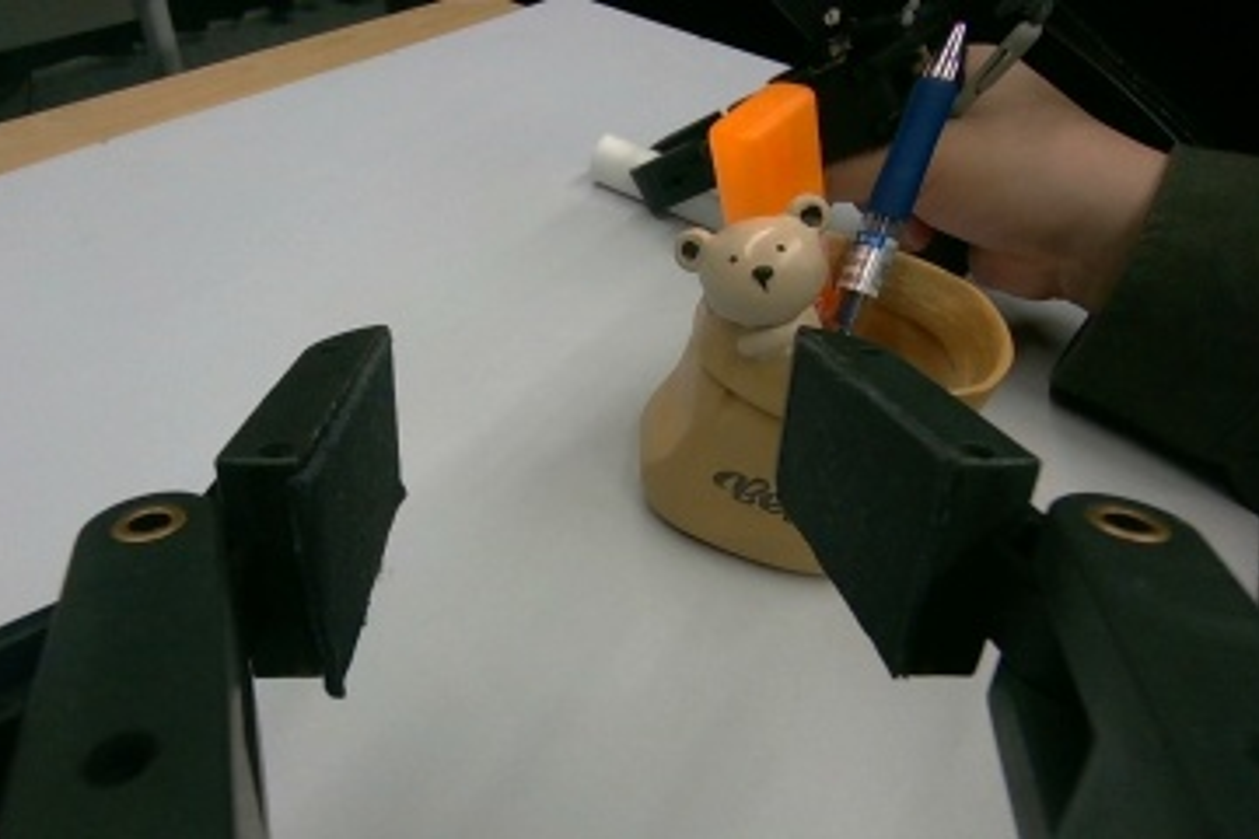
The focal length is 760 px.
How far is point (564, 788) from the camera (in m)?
0.178
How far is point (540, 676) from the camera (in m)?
0.198
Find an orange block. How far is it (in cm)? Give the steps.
Position in the image: (764, 134)
Opposite edges: (715, 159), (819, 140)
Size in pixels = sqrt((819 - 715)^2 + (159 - 140)^2) = 106 px
True size ≈ 2.5 cm
Depth = focal length * true size / size in pixels = 760 * 2.5 / 106 = 17.9 cm
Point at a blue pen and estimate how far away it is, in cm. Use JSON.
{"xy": [932, 96], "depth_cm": 19.9}
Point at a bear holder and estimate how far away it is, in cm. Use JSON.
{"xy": [764, 263], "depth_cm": 16.7}
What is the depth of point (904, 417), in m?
0.083
